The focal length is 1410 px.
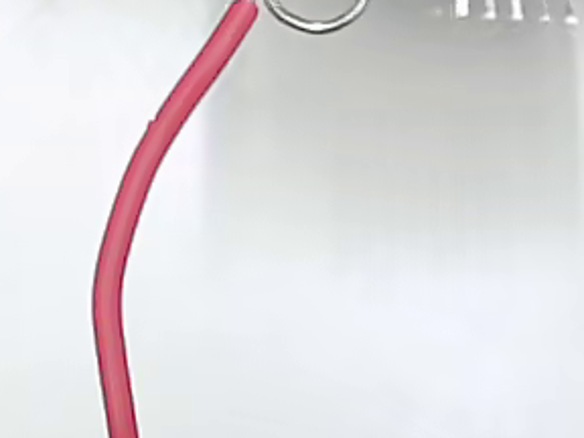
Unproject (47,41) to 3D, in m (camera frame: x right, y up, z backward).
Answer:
(-0.058, 0.042, -0.328)

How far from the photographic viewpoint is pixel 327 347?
0.300 metres

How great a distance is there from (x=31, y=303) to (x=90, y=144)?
40 millimetres

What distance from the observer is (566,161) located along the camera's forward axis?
318mm

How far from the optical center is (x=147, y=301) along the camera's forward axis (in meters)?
0.303

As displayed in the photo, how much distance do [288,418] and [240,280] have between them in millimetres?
33

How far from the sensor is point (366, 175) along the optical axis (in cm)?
31.6

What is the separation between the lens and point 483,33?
331 millimetres

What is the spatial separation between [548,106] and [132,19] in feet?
0.330

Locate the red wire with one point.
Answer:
(122, 258)

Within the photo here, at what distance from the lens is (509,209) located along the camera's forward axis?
31.3cm

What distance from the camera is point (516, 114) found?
1.056 feet

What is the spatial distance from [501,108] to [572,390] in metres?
0.069

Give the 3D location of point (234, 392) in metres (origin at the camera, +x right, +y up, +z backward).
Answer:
(-0.012, -0.037, -0.296)

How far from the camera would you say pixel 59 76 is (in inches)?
12.77
